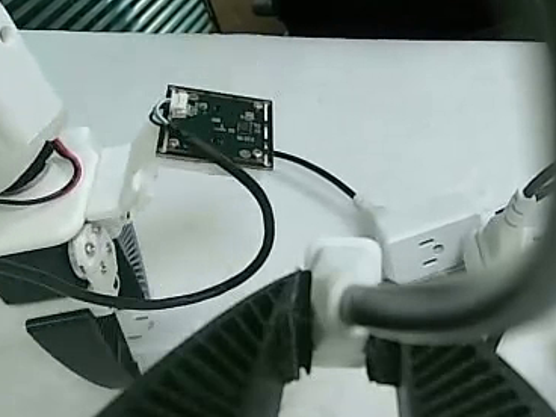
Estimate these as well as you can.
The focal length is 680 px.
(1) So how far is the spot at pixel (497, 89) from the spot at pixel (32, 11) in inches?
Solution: 27.2 in
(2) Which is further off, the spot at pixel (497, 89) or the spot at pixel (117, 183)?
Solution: the spot at pixel (497, 89)
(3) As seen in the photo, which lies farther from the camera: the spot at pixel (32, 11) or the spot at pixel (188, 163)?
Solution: the spot at pixel (32, 11)
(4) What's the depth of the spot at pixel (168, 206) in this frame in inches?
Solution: 15.5 in
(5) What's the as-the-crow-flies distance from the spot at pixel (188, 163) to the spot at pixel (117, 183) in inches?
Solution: 1.0 in
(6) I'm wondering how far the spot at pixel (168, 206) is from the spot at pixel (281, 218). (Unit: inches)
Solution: 2.7 in
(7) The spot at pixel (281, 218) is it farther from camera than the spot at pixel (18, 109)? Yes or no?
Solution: yes
